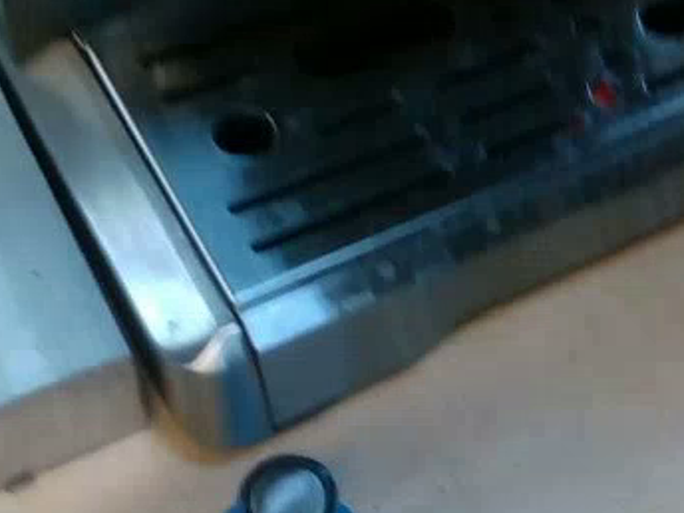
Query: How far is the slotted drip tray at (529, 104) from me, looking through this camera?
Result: 0.373 meters
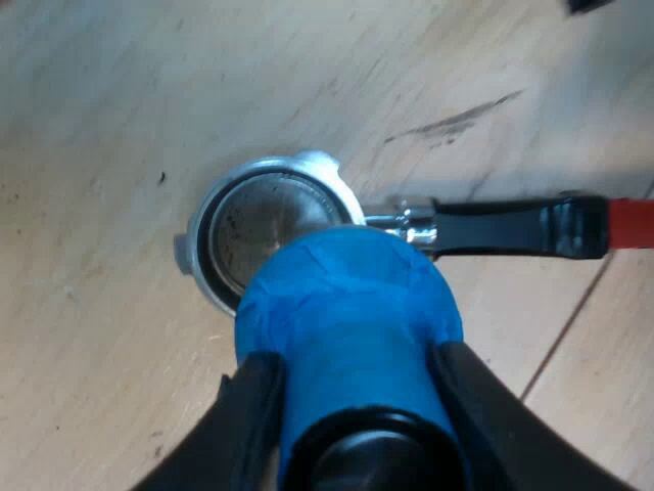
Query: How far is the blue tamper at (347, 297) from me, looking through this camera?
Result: 0.119 meters
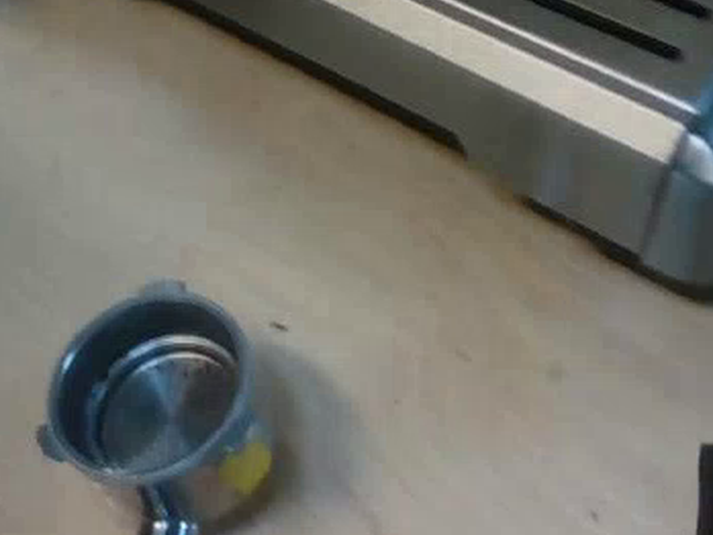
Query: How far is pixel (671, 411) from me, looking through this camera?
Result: 0.354 meters
